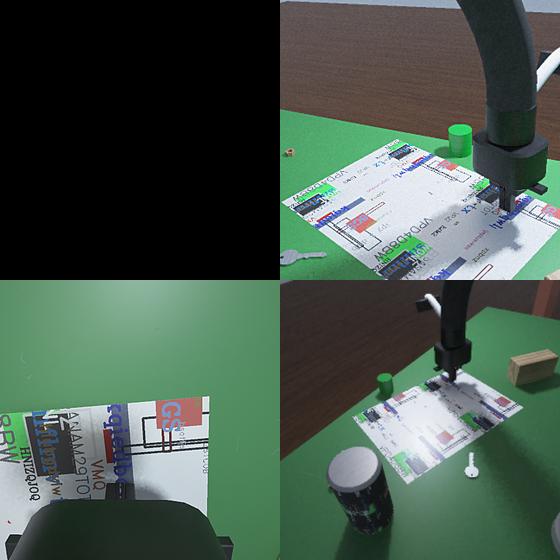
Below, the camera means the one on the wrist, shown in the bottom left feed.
Estimate depth: the point at 3,287. Use inches. Number only.
5.0

Along the viewing direction, how far away is the point at 161,368 in inches? Number only.
5.8

What's the spatial distance between the point at 192,325 and the point at 3,287 in inches? Number only.
3.9

